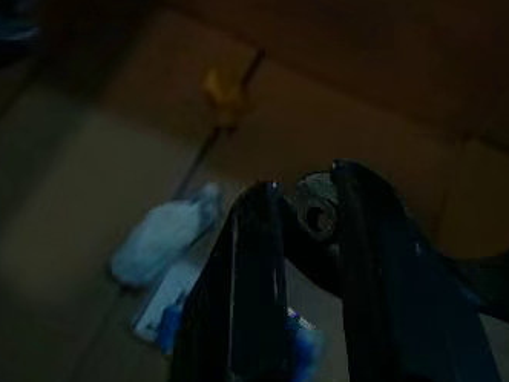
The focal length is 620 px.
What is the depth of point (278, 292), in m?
0.076
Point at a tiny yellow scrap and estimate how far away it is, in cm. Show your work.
Position in the image: (226, 94)
Edge pixels: (216, 69), (237, 127)
Size in the image = √((237 - 216)² + (127 - 69)²) = 62 px
True size ≈ 3.8 cm
Depth = focal length · true size / size in the image = 620 · 3.8 / 62 = 38.0 cm
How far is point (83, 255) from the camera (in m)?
0.337
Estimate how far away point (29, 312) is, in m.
0.320
